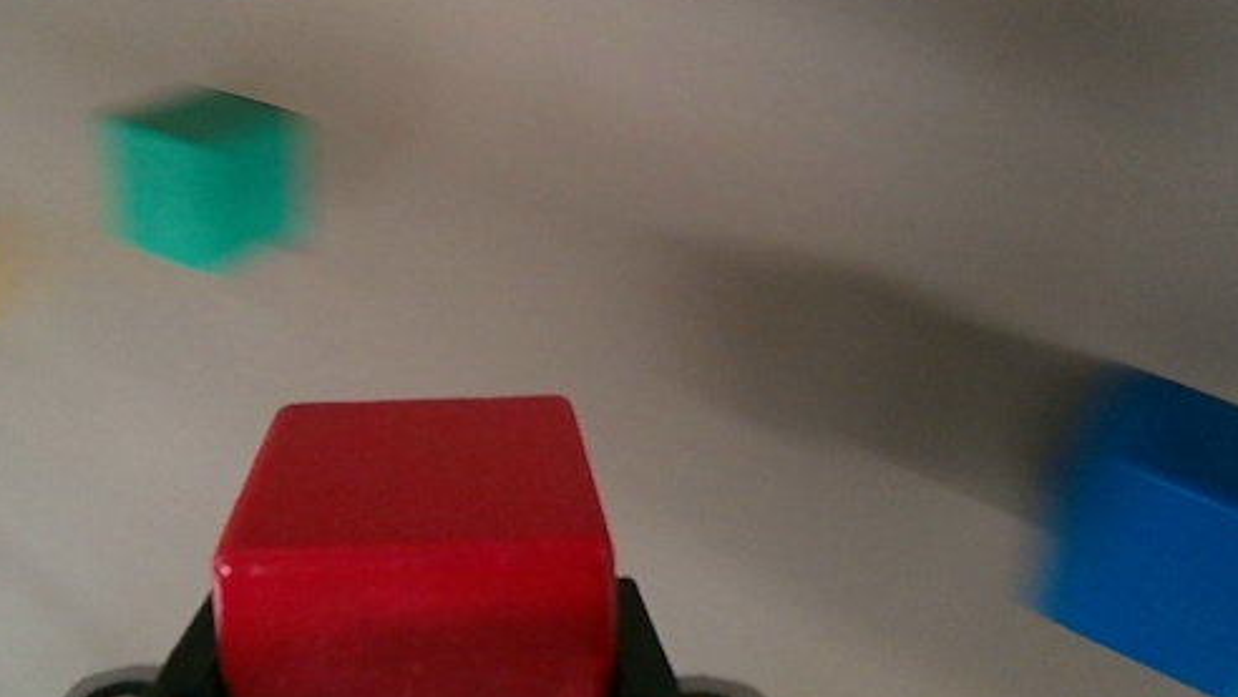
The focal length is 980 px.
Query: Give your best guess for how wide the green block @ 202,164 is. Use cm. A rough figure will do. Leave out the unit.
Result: 7
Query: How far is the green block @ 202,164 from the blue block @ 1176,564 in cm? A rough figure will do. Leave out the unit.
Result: 29
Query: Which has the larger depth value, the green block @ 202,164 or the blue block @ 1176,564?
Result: green block
